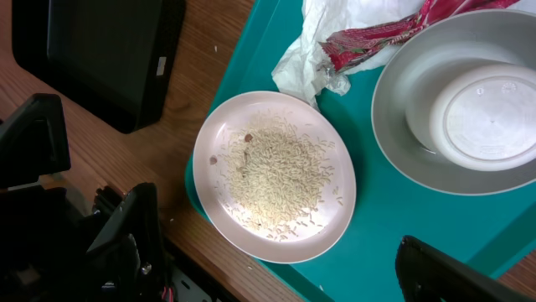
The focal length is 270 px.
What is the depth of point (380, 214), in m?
0.261
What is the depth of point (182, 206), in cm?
37.7
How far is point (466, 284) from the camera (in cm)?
6.3
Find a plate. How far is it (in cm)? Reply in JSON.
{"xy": [291, 250], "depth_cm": 30.0}
